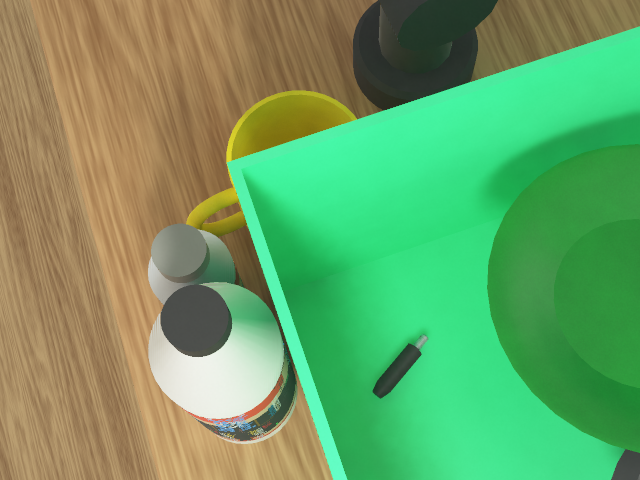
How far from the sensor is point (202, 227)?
1.981 feet

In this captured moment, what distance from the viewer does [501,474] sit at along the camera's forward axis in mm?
589

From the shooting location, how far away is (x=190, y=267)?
20.09 inches

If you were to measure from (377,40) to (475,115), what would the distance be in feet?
0.685

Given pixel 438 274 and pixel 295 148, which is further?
pixel 438 274

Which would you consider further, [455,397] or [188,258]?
[455,397]

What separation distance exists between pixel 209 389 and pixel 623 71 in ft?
0.832

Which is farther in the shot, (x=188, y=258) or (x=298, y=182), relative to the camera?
(x=188, y=258)

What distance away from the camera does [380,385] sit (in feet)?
1.964

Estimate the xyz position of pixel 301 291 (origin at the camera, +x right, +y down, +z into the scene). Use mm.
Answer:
(-12, 34, 630)

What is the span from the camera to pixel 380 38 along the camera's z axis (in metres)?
0.637

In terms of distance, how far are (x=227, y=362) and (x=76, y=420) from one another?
34.79 inches

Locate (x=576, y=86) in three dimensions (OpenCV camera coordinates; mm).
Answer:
(125, -75, 467)

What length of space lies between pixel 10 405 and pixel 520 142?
37.69 inches

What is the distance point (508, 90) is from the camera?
44.3cm

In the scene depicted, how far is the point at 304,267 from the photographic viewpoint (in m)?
0.595

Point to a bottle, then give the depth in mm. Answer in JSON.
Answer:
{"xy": [224, 361], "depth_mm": 442}

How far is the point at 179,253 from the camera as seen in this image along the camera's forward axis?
1.683 feet
